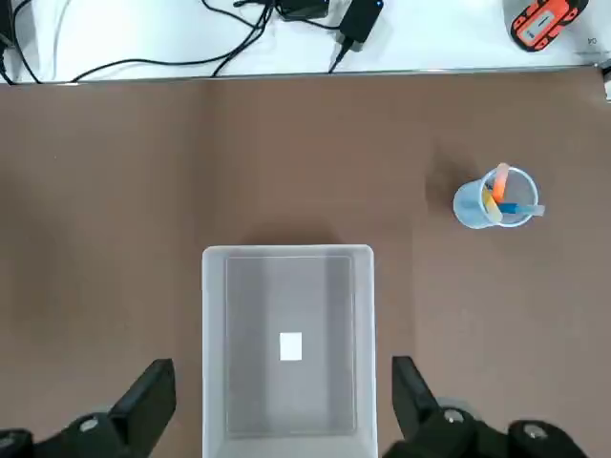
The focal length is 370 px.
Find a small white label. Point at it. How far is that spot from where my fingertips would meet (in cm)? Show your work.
Where the fingertips would meet: at (286, 360), depth ≈ 15.6 cm
Small white label: at (291, 346), depth ≈ 60.3 cm
Ahead = object depth - fingertip depth = 60.3 - 15.6 = 44.7 cm
Right of the fingertips ≈ -1.6 cm
Down from the fingertips ≈ 13.5 cm
Total distance = √(ahead² + right² + down²) = √(44.7² + (-1.6)² + 13.5²) = 46.7 cm
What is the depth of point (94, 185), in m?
0.613
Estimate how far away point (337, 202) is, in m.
0.625
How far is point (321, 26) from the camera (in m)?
0.651
